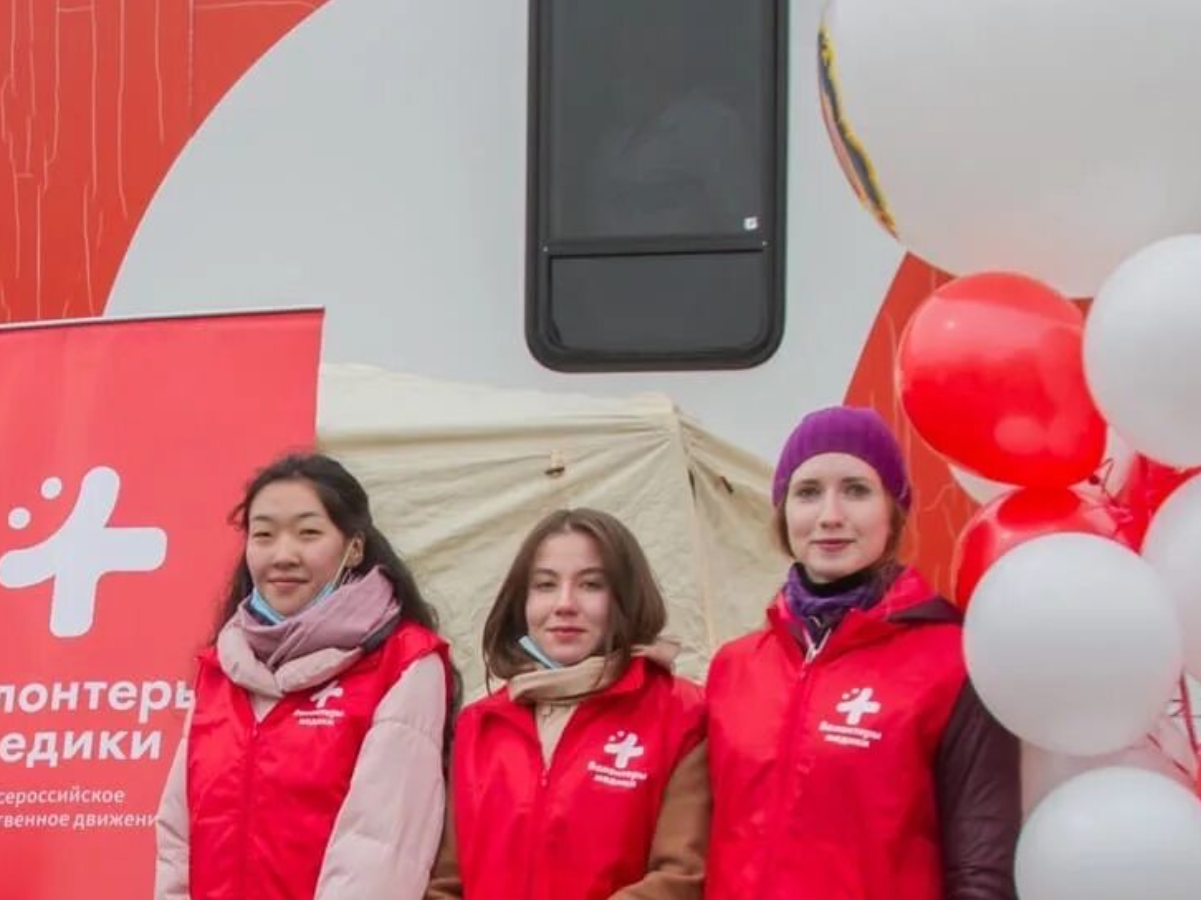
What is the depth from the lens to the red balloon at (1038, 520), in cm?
350.4
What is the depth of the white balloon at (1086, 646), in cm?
311.1
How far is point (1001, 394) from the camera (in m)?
3.35
